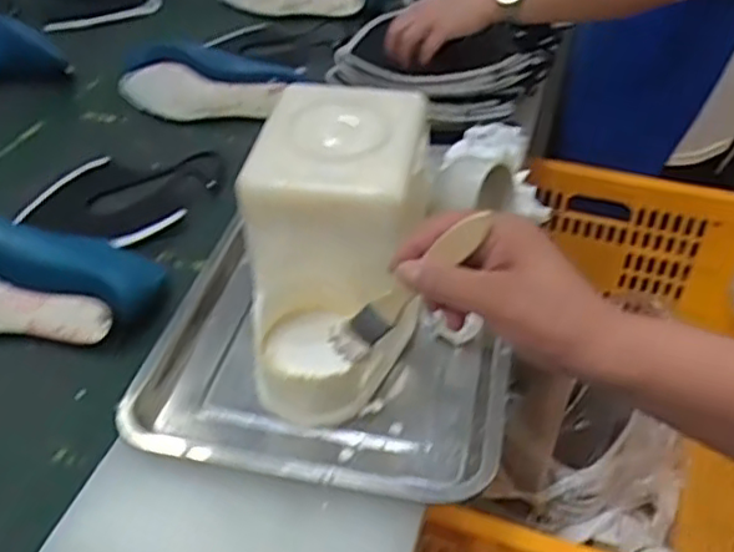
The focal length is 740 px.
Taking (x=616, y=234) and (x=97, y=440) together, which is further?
(x=616, y=234)

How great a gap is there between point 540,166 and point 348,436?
2.127 ft

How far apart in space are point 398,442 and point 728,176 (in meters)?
0.883

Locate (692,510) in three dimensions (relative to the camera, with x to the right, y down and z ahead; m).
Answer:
(0.422, 0.304, 0.955)

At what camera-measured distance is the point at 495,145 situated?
0.840 m

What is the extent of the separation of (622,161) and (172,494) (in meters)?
0.928

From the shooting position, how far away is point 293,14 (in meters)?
1.409

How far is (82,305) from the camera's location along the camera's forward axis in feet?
2.323

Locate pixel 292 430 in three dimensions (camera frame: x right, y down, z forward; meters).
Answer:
(-0.059, 0.122, 0.584)

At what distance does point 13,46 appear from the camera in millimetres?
1114

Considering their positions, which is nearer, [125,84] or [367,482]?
[367,482]

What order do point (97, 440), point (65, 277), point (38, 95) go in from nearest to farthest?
point (97, 440) → point (65, 277) → point (38, 95)

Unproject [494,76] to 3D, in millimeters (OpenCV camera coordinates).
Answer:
(154, -242, 894)

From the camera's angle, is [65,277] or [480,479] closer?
[480,479]

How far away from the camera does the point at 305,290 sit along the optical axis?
0.574m

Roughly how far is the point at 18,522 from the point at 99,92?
77.2cm

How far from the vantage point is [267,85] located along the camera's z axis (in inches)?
42.19

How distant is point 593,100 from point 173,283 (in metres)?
0.648

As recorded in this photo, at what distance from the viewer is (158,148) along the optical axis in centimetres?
102.7

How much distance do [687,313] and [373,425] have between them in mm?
785

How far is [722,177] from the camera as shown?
1.192 m

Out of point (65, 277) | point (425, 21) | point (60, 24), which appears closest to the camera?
point (65, 277)

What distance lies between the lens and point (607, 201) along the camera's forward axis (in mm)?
1093
